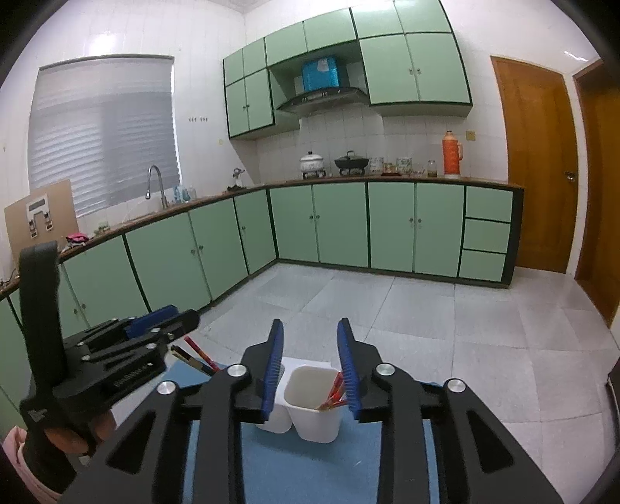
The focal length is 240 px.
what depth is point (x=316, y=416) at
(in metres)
0.24 m
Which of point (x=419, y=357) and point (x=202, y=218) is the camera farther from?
Point (x=202, y=218)
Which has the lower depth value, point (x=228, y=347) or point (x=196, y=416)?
Point (x=196, y=416)
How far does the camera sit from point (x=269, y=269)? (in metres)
2.28 m
